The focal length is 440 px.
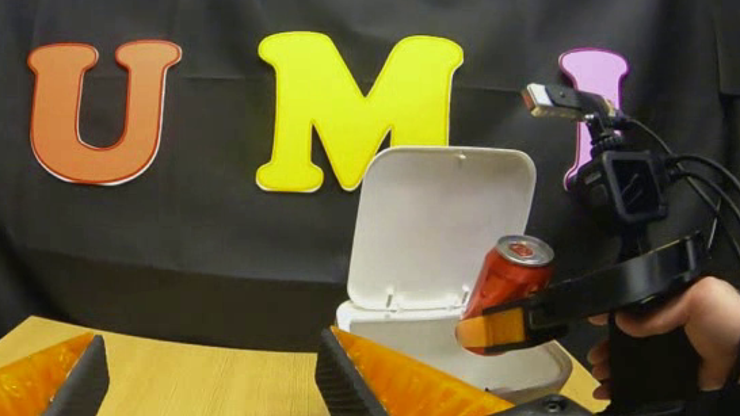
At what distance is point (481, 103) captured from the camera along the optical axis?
0.70 meters

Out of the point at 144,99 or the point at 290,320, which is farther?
the point at 290,320

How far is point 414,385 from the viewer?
11.6 centimetres

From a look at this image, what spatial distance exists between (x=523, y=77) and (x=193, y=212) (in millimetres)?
618

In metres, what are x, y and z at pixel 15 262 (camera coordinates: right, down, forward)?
(-0.618, 0.136, 0.583)

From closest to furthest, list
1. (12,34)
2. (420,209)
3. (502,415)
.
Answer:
(502,415), (420,209), (12,34)

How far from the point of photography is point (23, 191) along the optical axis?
55.9 centimetres

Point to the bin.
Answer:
(536, 367)

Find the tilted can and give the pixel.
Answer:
[508,275]

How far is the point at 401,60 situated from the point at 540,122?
10.98 inches

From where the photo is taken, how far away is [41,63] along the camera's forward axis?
0.52 meters

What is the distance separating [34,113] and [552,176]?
0.91 meters

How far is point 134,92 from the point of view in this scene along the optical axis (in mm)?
577

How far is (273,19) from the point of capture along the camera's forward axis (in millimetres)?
603

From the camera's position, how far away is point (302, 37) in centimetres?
61.3

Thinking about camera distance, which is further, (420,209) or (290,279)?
(290,279)

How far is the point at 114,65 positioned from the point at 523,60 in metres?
0.70

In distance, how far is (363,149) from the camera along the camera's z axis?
2.214 feet

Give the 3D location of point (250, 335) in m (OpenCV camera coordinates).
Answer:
(-0.192, 0.255, 0.704)
